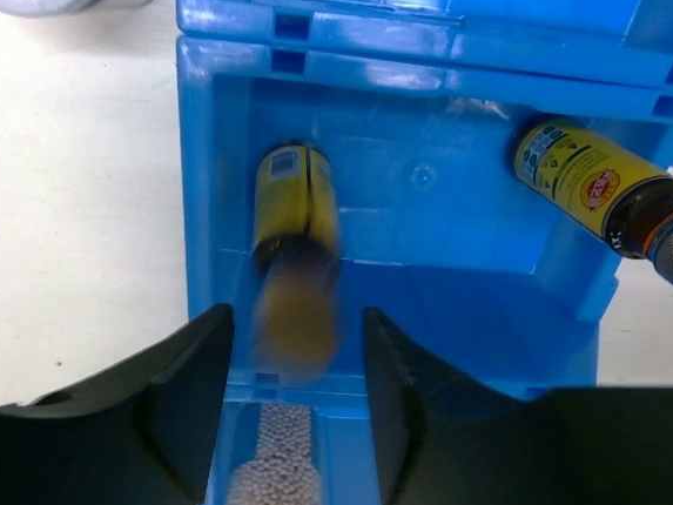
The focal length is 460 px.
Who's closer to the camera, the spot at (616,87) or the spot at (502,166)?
spot at (616,87)
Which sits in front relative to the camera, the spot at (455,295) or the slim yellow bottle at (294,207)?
slim yellow bottle at (294,207)
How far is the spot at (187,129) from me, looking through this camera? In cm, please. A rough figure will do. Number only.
16
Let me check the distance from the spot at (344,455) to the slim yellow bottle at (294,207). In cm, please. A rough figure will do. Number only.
23
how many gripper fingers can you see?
two
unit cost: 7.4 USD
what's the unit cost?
7.4 USD
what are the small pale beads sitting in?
a blue plastic container
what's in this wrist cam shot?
A dark gripper is over a blue plastic bin, with two yellow-labelled bottles and some small pale beads in view.
